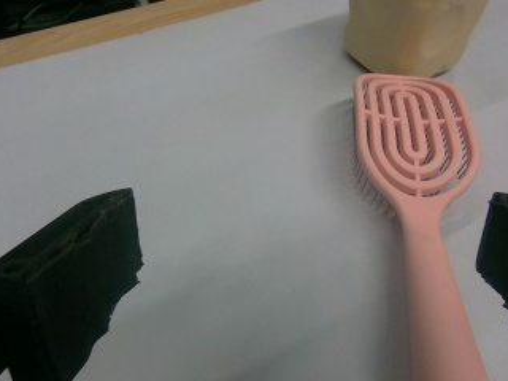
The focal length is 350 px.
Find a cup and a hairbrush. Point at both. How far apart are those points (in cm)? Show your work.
Cup: pixel (408, 30), depth ≈ 24.3 cm
Hairbrush: pixel (416, 159), depth ≈ 20.4 cm
Difference across the image ≈ 9.5 cm
Depth difference = 24.3 - 20.4 = 3.9 cm
Straight-line distance = √(difference across the image² + depth difference²) = √(9.5² + 3.9²) = 10.3 cm
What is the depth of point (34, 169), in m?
0.242
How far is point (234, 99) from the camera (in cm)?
28.4
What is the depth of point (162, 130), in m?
0.262
